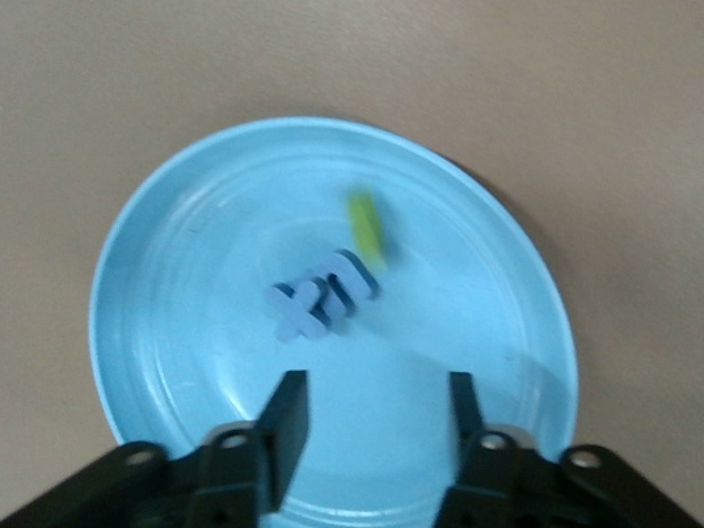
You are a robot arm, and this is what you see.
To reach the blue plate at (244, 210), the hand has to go left.
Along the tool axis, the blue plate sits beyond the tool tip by 51 mm.
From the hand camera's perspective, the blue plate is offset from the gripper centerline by 64 mm up.
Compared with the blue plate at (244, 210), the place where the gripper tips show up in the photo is lower.
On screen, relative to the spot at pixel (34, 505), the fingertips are higher.
